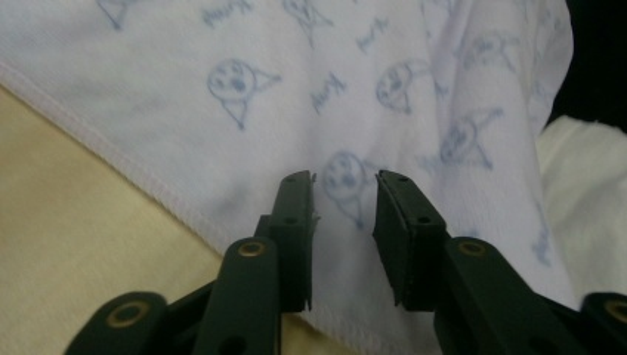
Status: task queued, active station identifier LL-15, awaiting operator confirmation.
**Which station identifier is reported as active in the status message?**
LL-15

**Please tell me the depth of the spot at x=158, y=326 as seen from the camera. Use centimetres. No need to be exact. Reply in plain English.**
In this image, the depth of the spot at x=158, y=326 is roughly 5cm.

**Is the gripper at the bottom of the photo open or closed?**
The gripper is partly open, with a gap between its two jaws.

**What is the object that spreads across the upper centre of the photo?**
A white cloth with blue cartoon drawings

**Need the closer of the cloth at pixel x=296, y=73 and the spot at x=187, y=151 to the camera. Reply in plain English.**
From the camera's viewpoint, the closer of the cloth at pixel x=296, y=73 and the spot at x=187, y=151 is the spot at x=187, y=151.

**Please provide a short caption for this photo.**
Black gripper over a printed white cloth

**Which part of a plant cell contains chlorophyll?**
The chloroplast

